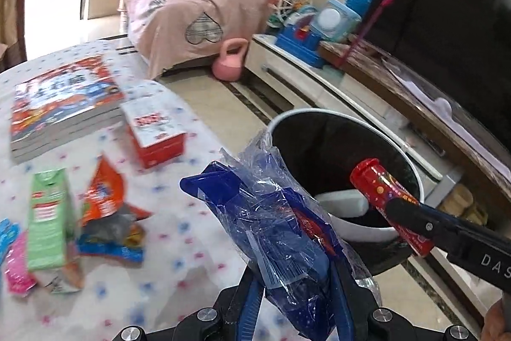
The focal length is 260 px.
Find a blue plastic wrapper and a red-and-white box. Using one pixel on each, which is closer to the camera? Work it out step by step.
Blue plastic wrapper: at (281, 228), depth ≈ 11.0 cm
Red-and-white box: at (156, 135), depth ≈ 22.1 cm
Compare the depths: 11.0 < 22.1
Answer: blue plastic wrapper
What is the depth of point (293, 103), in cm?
114.0
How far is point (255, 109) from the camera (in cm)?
124.2
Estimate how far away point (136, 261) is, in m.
0.17
